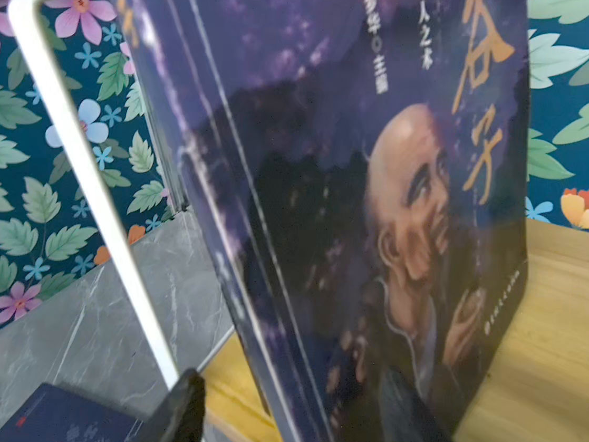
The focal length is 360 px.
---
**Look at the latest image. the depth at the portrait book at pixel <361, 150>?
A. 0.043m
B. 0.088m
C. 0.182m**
B.

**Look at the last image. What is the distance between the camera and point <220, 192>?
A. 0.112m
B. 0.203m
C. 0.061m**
C.

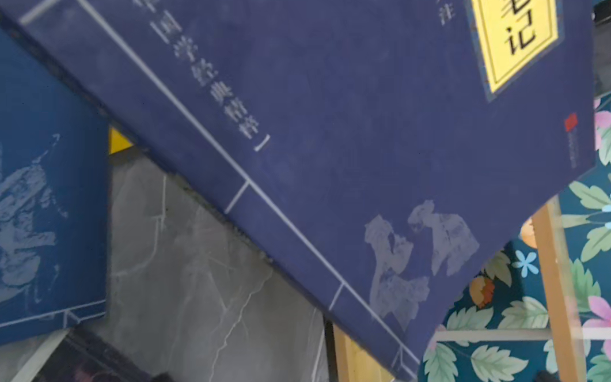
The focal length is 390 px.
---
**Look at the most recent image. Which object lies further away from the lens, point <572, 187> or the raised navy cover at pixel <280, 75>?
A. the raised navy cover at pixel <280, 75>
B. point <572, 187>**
B.

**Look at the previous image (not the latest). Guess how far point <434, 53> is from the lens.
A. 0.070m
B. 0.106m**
B.

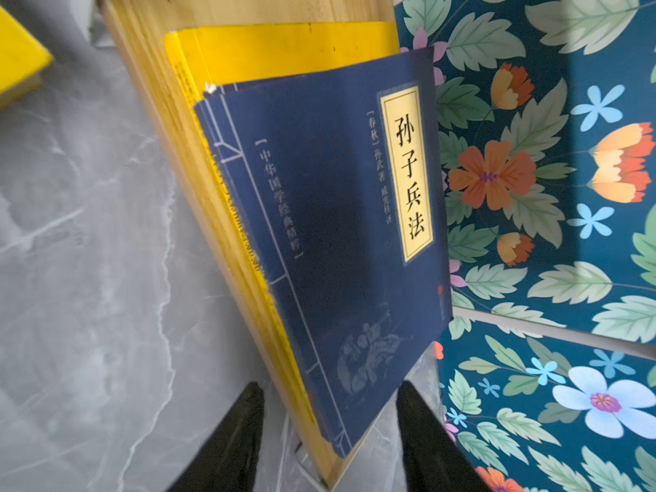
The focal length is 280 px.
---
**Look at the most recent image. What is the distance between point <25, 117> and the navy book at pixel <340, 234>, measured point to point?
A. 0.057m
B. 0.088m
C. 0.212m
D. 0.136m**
D.

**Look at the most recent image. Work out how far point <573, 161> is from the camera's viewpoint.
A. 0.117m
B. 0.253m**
B.

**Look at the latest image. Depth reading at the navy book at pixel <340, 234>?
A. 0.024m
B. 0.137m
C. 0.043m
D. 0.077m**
B.

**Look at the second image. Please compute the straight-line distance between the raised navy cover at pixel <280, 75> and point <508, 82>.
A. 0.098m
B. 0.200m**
A.

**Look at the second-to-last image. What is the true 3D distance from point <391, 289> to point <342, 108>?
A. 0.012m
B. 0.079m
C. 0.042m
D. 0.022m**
B.

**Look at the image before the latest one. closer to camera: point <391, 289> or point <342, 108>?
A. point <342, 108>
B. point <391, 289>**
A.

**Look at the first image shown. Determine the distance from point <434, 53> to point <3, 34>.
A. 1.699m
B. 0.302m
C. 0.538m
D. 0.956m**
C.

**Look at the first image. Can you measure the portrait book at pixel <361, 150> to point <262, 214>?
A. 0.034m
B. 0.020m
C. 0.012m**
A.

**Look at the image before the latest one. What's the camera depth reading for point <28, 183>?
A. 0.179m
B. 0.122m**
A.

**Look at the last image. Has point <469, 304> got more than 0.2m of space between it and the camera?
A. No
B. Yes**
B.

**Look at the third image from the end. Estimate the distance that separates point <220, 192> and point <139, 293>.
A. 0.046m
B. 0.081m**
B.

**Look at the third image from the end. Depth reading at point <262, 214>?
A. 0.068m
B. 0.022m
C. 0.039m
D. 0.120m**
A.

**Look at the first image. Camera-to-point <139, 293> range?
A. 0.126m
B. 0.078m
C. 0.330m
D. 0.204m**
A.

